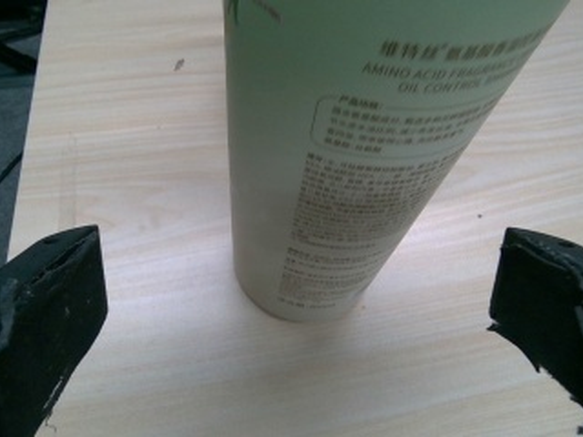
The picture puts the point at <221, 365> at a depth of 19 cm.
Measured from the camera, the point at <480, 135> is 30 cm away.
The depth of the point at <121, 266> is 21 cm.
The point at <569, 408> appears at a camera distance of 20 cm.
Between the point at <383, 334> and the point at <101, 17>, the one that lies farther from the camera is the point at <101, 17>.
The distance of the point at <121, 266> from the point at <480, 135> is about 26 cm.
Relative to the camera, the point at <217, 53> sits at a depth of 32 cm.
